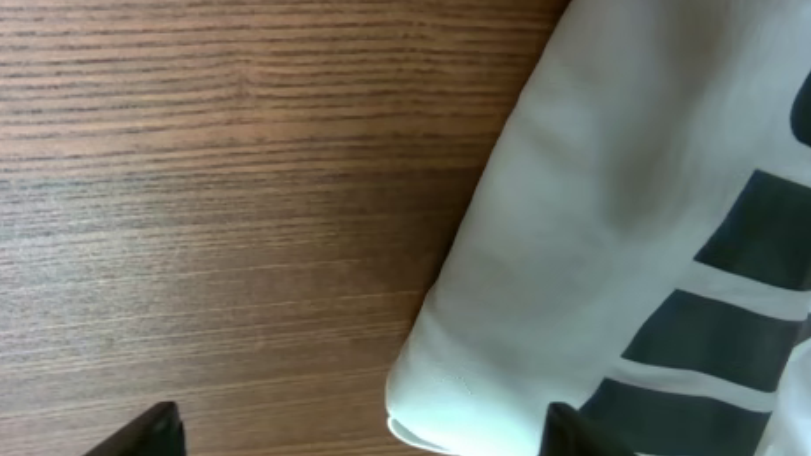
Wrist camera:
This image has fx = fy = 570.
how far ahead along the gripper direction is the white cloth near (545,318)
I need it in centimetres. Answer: Roughly 5.7 centimetres ahead of the tips.
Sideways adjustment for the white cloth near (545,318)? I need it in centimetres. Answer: 4.9 centimetres right, more or less.
